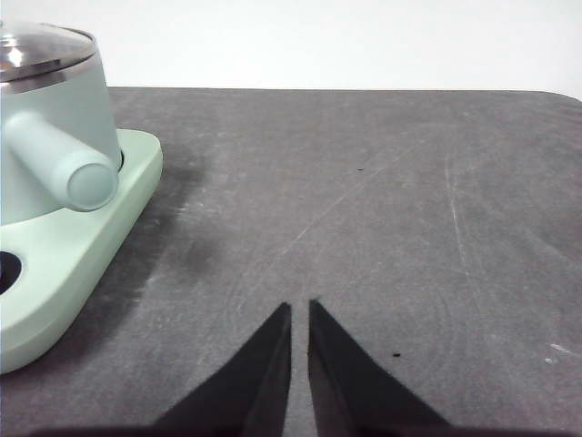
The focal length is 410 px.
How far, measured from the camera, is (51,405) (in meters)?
0.22

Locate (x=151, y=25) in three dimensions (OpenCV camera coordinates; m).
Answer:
(-0.230, -0.301, 0.646)

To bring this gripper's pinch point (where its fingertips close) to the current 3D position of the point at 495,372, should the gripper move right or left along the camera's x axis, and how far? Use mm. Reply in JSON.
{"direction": "right", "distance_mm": 114}

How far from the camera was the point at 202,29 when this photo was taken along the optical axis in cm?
64.8

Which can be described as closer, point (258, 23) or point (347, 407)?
point (347, 407)

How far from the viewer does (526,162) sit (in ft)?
1.55

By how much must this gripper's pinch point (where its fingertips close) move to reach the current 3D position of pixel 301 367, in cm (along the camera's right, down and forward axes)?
(0.1, 5.9, 12.0)

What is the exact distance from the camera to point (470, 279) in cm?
30.8

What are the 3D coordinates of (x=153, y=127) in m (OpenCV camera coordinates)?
(-0.192, -0.120, 0.545)

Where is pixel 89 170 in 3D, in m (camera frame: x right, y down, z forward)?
(-0.100, -0.022, 0.198)

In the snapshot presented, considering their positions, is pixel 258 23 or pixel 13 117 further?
pixel 258 23

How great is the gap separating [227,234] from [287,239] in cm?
5.2

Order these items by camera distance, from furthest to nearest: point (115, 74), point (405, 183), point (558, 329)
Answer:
point (115, 74), point (405, 183), point (558, 329)

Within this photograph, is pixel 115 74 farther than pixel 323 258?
Yes

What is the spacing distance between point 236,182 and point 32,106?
0.682 feet

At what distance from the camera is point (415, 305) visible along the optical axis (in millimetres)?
285

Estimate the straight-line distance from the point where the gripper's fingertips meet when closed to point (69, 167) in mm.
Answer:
139

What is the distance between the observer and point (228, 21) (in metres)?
0.64

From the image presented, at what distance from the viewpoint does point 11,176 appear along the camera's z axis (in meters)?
0.25

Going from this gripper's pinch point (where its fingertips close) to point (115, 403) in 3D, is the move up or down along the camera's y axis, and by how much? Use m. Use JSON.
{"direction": "down", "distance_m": 0.071}

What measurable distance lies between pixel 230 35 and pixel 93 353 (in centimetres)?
54.7

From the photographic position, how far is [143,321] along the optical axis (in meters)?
0.27

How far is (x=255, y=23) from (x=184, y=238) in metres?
0.44

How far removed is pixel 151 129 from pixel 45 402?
1.271 feet

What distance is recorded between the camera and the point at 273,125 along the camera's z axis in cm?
55.7

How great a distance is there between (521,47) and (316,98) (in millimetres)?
330

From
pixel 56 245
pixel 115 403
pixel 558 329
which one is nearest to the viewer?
pixel 115 403
